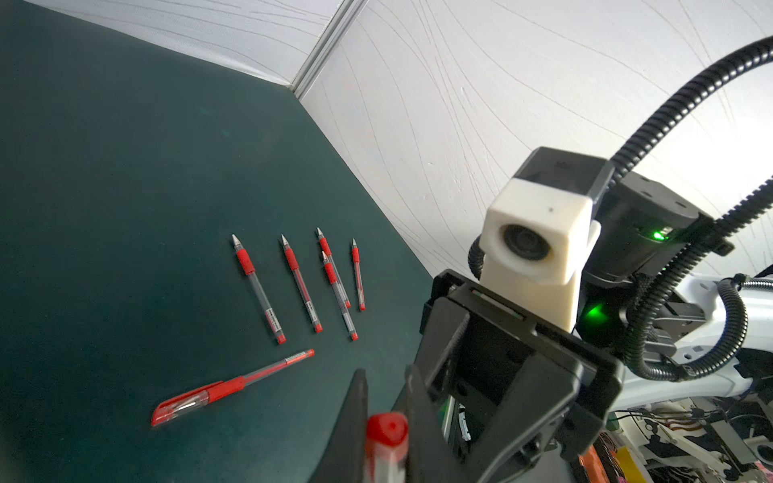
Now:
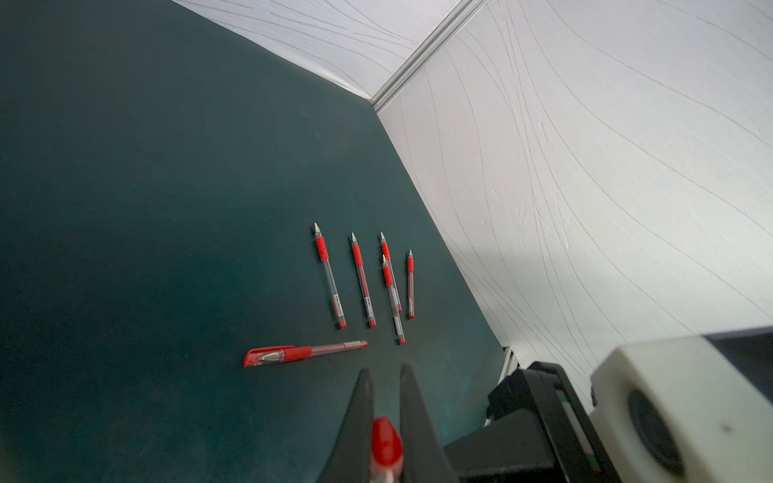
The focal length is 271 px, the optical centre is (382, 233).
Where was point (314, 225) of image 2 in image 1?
[232, 237]
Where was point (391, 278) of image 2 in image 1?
[334, 274]
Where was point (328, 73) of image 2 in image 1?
[231, 62]
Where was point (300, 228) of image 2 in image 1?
[214, 244]
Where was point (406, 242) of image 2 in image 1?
[349, 232]
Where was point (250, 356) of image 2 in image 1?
[160, 412]
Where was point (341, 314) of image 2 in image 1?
[278, 329]
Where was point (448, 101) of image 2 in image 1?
[371, 77]
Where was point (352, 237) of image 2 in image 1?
[282, 240]
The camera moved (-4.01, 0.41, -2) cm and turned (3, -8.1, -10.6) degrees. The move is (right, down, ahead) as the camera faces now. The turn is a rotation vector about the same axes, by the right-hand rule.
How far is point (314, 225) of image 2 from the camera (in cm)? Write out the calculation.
Same point in image 1: (232, 237)
Lens distortion: small
With the camera's turn undone = (232, 237) rotated by (-3, 8.1, 10.6) degrees = (279, 228)
Disparity in x = 279 - 314 = -35 px
Pixels from centre = 279 - 382 = -103 px
Depth = (focal length * move right - pixels from centre * move ahead) / disparity = (271 * (-4.01) - (-103) * (-2)) / (-35) = (-1086.71 - 206) / (-35) = -1292.71 / (-35) = 36.9 cm
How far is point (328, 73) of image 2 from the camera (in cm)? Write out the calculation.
Same point in image 1: (231, 62)
Lens distortion: small, but non-square pixels can throw off triangulation
Depth by eye ~ 63.1 cm
